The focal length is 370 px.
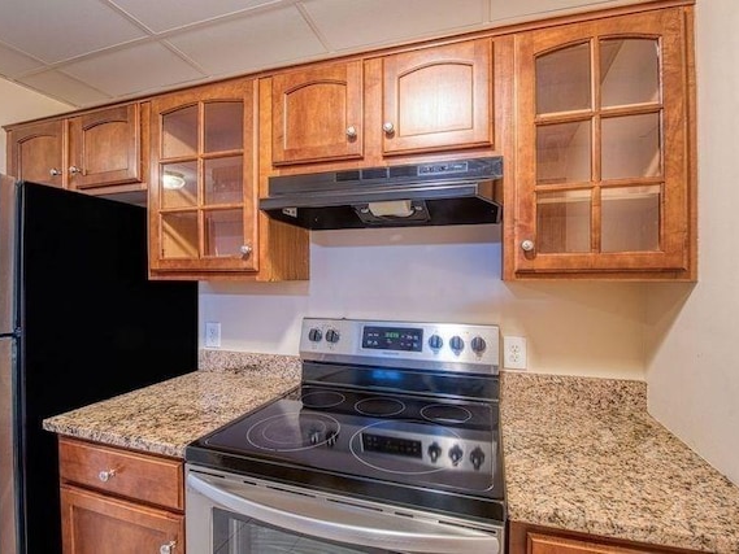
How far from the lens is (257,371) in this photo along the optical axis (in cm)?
174

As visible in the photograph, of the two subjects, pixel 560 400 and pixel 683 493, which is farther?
pixel 560 400

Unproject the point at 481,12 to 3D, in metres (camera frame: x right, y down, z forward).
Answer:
(0.40, -0.95, 1.32)

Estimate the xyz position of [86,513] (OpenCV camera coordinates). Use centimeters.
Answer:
(-89, 74, 120)

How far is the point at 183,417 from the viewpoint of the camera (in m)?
1.23

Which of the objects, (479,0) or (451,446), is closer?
(451,446)

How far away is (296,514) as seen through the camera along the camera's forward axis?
88 cm

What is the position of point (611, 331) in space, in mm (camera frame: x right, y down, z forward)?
(855, 193, 1297)

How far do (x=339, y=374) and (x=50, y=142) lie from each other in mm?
1620

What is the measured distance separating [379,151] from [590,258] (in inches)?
27.6

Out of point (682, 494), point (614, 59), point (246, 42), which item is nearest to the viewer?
point (682, 494)

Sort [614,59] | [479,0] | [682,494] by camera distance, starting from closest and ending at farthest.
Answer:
[682,494] → [614,59] → [479,0]

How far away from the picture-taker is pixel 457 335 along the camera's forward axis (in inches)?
54.7

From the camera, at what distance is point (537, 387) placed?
4.44 feet

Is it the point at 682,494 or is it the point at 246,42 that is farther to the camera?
the point at 246,42

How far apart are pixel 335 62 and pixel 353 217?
1.71ft

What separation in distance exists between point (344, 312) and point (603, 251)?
0.99 m

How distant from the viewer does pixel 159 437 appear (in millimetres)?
1078

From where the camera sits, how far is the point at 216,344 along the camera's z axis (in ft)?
6.01

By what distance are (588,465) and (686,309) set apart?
0.51 metres

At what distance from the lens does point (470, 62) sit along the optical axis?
3.63ft

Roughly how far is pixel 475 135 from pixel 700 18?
0.60 metres

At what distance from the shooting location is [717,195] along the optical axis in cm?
87
